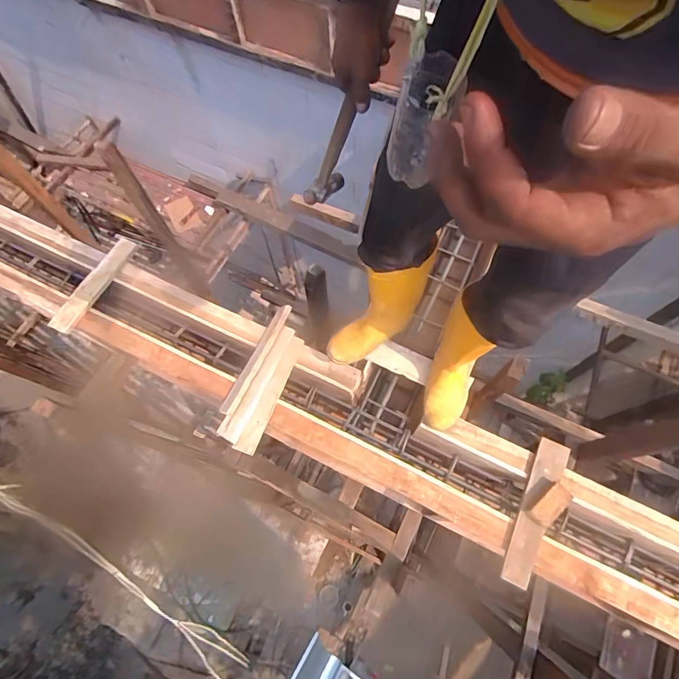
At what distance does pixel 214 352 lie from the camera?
58.21 inches

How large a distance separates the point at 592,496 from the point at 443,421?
0.384 meters

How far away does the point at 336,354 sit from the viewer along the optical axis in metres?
1.080

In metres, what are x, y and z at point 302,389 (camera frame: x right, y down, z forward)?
(-0.103, 0.141, 1.181)

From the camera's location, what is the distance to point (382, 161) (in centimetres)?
63.0

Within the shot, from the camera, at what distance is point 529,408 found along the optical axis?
58.04 inches

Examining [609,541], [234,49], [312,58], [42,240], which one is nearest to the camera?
[609,541]

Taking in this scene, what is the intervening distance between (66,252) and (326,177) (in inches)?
41.93

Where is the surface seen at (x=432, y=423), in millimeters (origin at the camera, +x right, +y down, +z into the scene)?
(240, 215, 1082)

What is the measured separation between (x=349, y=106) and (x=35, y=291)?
4.178ft

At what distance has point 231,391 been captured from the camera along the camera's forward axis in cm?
113.3

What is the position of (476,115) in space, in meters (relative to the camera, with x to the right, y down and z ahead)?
(0.056, -0.092, 0.173)

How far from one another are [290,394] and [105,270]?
69.6 cm

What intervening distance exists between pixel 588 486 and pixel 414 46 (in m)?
1.054

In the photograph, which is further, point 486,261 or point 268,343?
point 486,261

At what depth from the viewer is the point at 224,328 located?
1297mm

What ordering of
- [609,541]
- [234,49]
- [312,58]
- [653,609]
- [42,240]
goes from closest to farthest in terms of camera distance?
[653,609] < [609,541] < [42,240] < [312,58] < [234,49]

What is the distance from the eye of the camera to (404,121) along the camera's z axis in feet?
1.385

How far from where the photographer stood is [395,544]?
4.369ft

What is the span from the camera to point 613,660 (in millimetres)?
1965

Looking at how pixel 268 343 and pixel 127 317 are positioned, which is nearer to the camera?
pixel 268 343

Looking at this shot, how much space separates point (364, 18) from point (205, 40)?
225.6 cm

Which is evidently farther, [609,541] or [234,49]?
[234,49]
